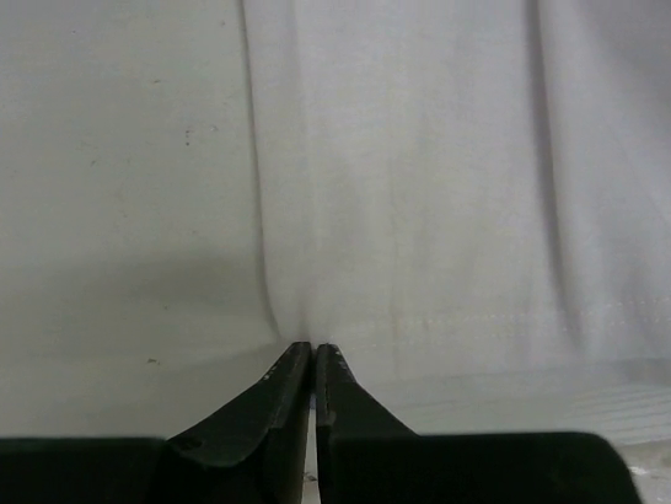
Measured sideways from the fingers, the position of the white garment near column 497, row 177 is 5.9 centimetres to the right.
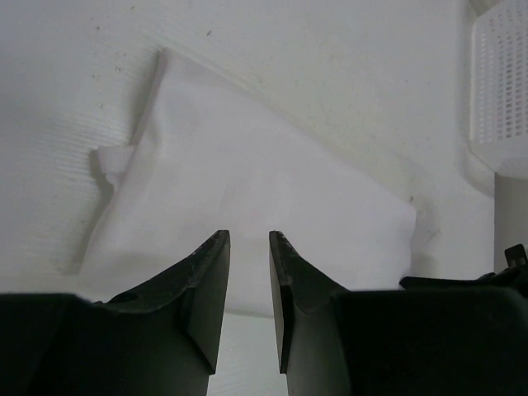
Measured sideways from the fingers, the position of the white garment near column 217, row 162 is 2.5 centimetres to the left.
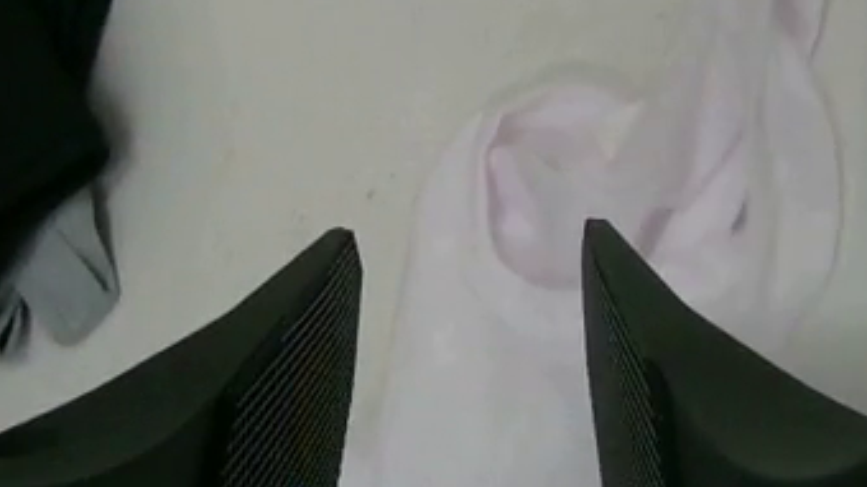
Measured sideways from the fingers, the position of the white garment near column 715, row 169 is 6.4 centimetres to the right.
